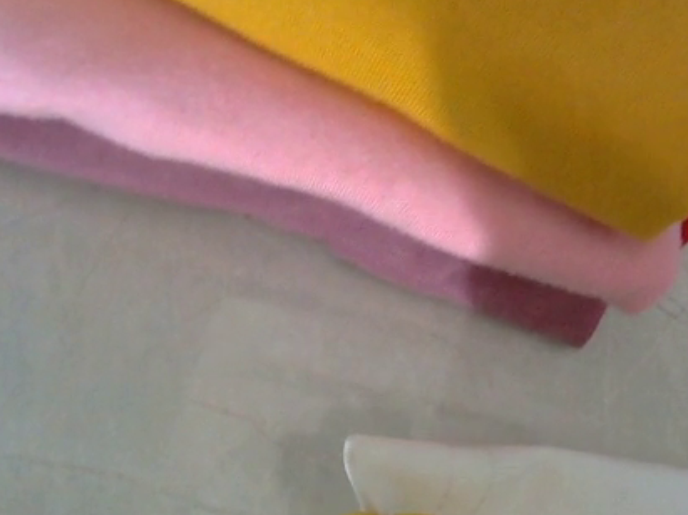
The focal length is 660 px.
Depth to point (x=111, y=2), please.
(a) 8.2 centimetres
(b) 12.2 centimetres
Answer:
b
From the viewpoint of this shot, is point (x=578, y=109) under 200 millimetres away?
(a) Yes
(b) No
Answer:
a
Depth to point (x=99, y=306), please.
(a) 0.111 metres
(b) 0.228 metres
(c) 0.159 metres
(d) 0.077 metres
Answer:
c
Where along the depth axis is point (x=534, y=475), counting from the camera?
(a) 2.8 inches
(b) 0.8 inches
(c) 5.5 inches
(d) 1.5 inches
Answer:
c
